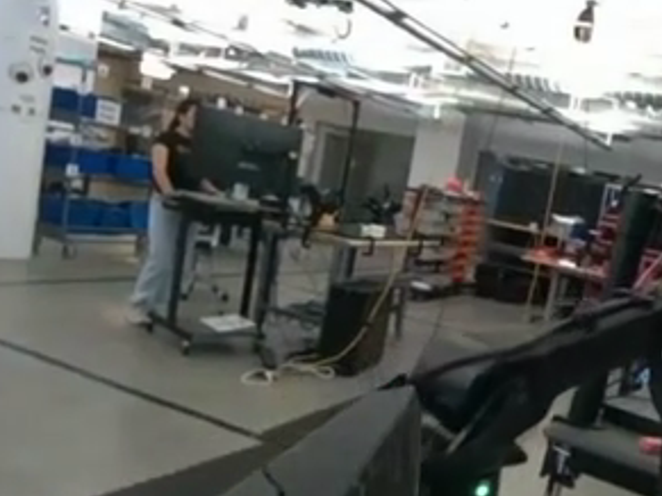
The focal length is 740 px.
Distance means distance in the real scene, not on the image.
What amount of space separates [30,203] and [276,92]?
191.3 cm

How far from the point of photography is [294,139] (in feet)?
14.88

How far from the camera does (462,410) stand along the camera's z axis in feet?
1.37

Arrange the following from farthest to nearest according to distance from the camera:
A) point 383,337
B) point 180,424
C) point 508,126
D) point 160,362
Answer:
point 508,126, point 383,337, point 160,362, point 180,424

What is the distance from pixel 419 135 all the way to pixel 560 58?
3.940 ft

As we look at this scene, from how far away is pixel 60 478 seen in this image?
290.6 cm

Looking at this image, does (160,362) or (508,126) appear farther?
(508,126)

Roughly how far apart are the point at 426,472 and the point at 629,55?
16.911ft

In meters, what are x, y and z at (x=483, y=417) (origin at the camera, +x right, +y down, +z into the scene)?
(0.086, 0.097, 0.410)

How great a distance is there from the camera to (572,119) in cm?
520.7

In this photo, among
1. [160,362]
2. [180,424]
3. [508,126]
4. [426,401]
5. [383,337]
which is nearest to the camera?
[426,401]

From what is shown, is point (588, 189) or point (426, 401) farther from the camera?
point (588, 189)

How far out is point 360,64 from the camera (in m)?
5.57

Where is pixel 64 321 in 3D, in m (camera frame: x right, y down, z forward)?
(-1.544, 0.448, 4.778)

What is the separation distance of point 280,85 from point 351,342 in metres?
2.21

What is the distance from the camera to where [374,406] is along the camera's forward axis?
9.4 cm

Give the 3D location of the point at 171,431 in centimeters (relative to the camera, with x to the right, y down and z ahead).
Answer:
(-68.2, 81.1, 342.4)

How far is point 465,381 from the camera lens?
16.62 inches

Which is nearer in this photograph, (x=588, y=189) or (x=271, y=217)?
(x=271, y=217)

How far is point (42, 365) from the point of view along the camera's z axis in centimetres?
406.9

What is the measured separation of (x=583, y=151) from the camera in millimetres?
5309

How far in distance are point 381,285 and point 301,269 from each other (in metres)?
0.78

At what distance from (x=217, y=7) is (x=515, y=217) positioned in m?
2.67
